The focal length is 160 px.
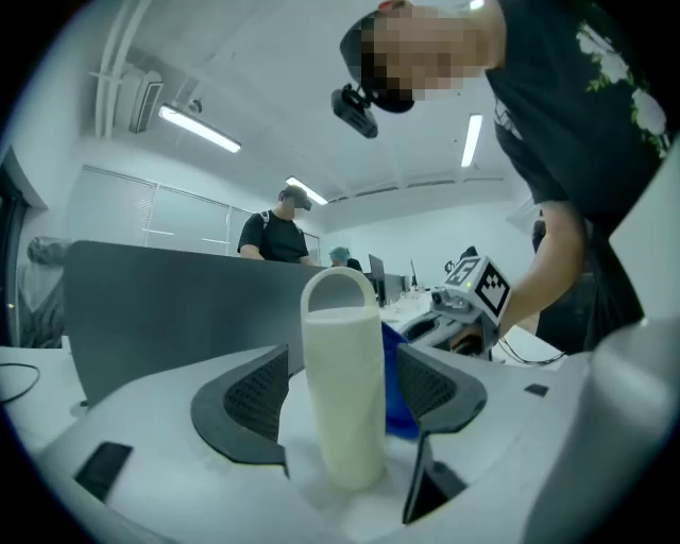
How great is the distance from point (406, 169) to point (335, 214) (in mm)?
2271

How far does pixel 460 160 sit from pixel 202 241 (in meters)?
4.960

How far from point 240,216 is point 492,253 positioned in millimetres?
5035

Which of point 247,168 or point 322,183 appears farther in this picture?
point 322,183

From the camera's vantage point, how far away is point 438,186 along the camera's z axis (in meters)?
3.342

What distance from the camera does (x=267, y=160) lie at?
2729 millimetres

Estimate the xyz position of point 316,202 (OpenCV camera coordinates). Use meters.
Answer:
(-0.793, -1.994, 4.405)

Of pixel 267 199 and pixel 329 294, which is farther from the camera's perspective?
pixel 267 199

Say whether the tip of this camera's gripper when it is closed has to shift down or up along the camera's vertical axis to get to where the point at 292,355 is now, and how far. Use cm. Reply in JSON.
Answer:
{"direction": "down", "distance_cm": 12.9}

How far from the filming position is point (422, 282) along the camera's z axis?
3.433m

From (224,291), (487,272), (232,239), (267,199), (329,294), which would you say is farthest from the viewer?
(267,199)

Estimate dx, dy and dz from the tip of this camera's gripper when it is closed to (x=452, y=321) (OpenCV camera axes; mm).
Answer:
(136, 13, 74)

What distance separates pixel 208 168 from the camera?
1.808 metres

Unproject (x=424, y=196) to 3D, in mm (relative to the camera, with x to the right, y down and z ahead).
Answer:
(1992, -1850, 3498)

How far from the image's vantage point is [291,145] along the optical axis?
229.5 cm

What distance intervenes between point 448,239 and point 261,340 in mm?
3966

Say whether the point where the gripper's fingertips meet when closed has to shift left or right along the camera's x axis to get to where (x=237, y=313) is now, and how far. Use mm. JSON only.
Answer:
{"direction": "left", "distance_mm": 175}

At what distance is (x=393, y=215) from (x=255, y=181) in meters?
3.200

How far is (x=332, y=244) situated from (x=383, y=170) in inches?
90.33

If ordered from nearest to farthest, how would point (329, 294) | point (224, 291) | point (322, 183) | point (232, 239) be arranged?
point (224, 291), point (329, 294), point (232, 239), point (322, 183)

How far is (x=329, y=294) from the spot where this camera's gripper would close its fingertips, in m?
0.346

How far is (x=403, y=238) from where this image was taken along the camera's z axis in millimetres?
3683

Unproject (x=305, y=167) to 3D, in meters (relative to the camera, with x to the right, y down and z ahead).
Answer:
(-0.827, -2.263, 3.091)

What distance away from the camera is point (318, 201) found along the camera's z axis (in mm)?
3270

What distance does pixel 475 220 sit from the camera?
9.604ft

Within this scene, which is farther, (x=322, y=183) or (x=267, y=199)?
(x=322, y=183)

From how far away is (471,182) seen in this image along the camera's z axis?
295.7 centimetres
